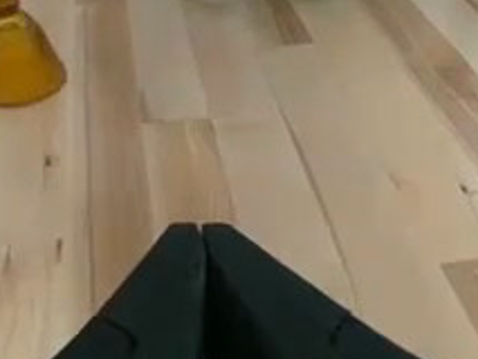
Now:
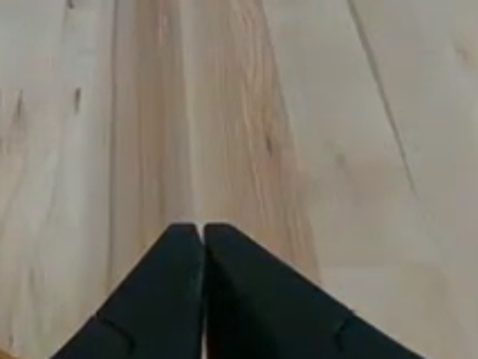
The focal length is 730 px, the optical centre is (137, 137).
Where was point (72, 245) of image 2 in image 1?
out of view
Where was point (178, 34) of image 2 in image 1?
[145, 183]
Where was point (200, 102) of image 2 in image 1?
hidden
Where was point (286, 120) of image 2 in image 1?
hidden
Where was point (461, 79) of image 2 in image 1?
[396, 203]
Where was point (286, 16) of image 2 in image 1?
[240, 158]
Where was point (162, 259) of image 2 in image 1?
on the gripper
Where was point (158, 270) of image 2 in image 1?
on the gripper
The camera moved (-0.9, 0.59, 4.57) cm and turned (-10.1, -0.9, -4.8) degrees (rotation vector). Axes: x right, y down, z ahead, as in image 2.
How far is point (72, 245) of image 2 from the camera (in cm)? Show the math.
Match in image 1: out of view, so can't triangulate
Depth by eye ~ 28.9 cm
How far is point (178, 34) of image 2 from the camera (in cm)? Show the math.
Match in image 1: (145, 183)
Lens distortion: small
Without the rotation = (145, 183) rotated by (10.1, 0.9, 4.8) degrees = (158, 55)
Shift in y = 55 - 34 = 21 px
Pixels from centre = 55 - 137 = -82 px
Depth = (focal length * move down - pixels from centre * move ahead) / shift = (730 * 0.59 - (-82) * 4.57) / 21 = (430.7 - (-374.74)) / 21 = 805.44 / 21 = 38.4 cm
